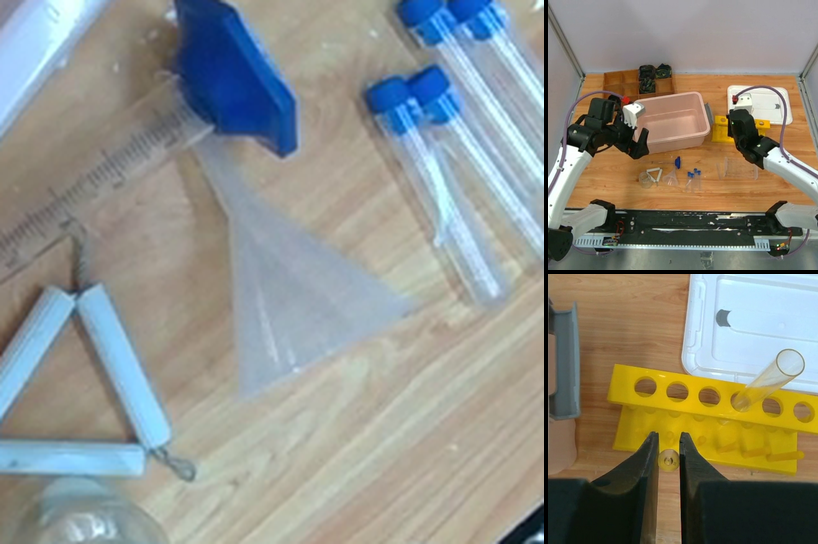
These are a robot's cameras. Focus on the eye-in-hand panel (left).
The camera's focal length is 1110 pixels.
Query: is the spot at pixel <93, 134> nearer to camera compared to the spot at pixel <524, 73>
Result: yes
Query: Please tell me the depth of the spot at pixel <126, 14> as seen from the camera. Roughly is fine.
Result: around 35 cm
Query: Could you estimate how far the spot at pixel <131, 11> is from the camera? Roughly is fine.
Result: around 35 cm
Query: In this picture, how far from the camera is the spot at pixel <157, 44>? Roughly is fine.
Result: around 36 cm
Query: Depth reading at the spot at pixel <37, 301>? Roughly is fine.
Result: around 34 cm
